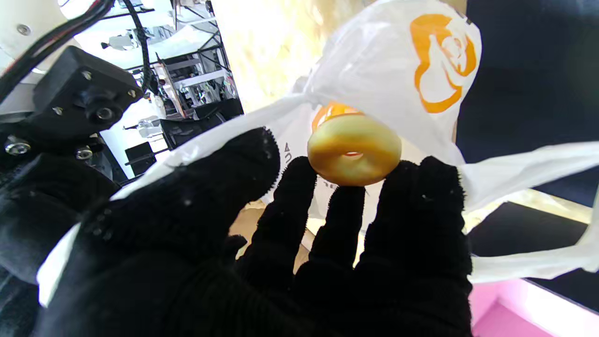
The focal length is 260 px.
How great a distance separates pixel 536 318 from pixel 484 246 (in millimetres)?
136

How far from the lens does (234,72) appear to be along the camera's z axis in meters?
0.725

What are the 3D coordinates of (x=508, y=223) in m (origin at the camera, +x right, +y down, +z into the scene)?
(0.165, 0.040, 0.198)

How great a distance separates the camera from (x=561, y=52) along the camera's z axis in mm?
138

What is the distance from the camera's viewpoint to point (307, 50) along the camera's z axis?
387 millimetres

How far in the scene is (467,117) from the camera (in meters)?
0.197

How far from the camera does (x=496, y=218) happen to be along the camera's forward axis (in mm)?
206

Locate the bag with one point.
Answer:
(397, 70)

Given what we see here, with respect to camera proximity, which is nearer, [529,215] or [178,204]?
[178,204]

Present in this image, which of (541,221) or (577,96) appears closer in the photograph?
(577,96)

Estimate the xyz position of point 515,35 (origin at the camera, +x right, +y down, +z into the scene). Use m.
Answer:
(0.133, -0.083, 0.152)

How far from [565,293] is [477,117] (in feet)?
0.398

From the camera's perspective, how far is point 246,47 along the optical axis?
1.909 ft

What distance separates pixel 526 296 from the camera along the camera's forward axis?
0.239 meters

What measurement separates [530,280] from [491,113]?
111 mm

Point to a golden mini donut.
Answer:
(354, 150)

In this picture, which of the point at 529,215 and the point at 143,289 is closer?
the point at 143,289

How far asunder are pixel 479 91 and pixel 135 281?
22.5 cm

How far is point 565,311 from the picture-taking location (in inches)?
8.38
